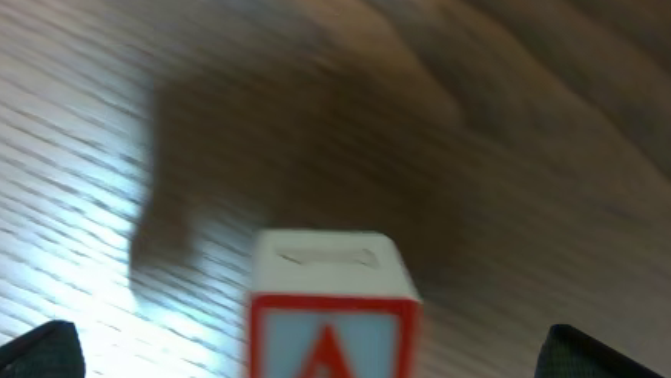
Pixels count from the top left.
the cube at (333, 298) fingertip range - 1.8 centimeters
